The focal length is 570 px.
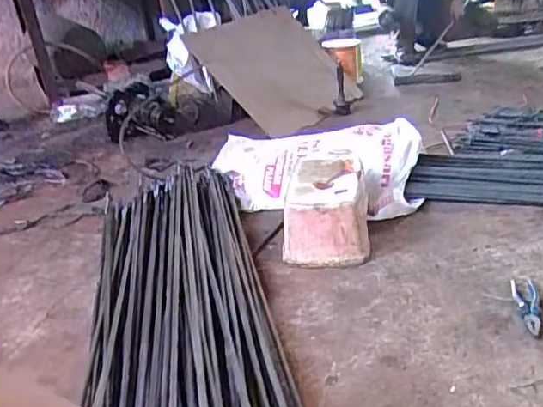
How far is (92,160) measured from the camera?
224.2cm

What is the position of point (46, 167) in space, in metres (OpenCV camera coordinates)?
(-0.795, -0.126, 2.127)

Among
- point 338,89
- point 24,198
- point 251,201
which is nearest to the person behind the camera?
point 251,201

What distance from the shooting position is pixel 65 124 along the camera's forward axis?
268.7 centimetres

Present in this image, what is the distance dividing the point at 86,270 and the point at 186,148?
36.44 inches

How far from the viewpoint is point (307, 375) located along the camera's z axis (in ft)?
3.34

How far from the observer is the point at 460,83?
8.026 ft

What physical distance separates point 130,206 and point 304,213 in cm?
60.7

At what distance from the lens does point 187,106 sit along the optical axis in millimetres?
2499

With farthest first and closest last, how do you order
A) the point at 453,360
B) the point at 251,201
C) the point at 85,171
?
the point at 85,171, the point at 251,201, the point at 453,360

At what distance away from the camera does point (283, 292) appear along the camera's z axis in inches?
49.42

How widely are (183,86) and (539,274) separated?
1.72 meters

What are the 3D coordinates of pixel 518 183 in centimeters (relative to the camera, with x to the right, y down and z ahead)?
(69.0, -5.7, 153.5)

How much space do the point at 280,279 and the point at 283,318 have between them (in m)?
0.13

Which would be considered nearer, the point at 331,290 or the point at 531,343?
the point at 531,343

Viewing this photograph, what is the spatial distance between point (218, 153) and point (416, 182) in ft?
2.61

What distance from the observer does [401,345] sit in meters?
1.06

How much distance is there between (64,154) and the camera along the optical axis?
2324 mm

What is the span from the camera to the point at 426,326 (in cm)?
109.5

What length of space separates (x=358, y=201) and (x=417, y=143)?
371 mm

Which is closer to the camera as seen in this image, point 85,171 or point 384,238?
point 384,238

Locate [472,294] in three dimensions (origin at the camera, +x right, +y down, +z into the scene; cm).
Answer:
(41.9, 19.1, 115.2)

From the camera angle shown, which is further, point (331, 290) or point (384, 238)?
point (384, 238)
